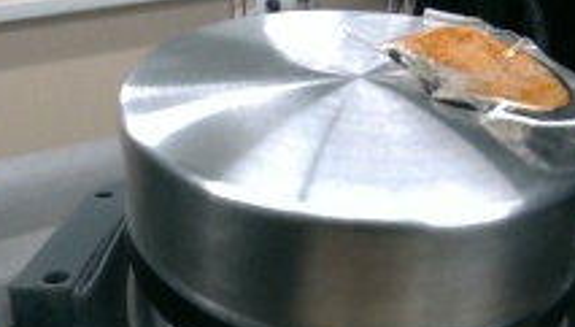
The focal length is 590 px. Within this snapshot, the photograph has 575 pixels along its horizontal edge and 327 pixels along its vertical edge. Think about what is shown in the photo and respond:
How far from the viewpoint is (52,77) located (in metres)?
1.397

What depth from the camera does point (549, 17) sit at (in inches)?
48.38

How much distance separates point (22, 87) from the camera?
4.524ft

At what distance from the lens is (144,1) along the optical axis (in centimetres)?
139.9

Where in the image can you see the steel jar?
(354, 198)

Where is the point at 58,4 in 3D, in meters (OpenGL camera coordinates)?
(-0.515, 0.357, -1.309)

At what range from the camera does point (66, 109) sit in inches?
57.05

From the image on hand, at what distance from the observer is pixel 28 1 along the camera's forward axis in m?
1.279

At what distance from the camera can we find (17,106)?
54.87 inches

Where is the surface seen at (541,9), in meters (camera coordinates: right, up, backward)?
(0.527, 0.320, -1.228)

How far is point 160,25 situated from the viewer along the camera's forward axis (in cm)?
145.6
